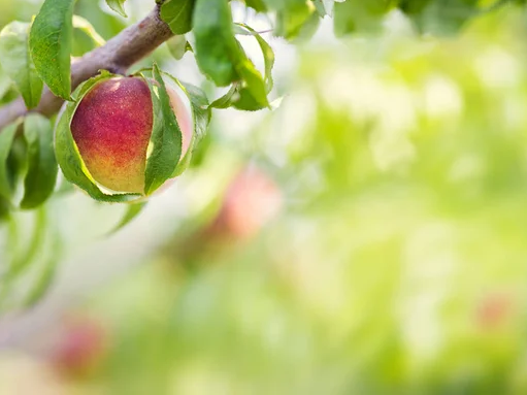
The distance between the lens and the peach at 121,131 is 63.8 centimetres.
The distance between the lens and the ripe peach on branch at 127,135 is 64.1 centimetres.
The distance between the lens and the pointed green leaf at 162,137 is 60.1 centimetres.
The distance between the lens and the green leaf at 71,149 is 61.3 centimetres.
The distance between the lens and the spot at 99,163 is 64.4 centimetres.
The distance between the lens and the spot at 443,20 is 79.6 centimetres.
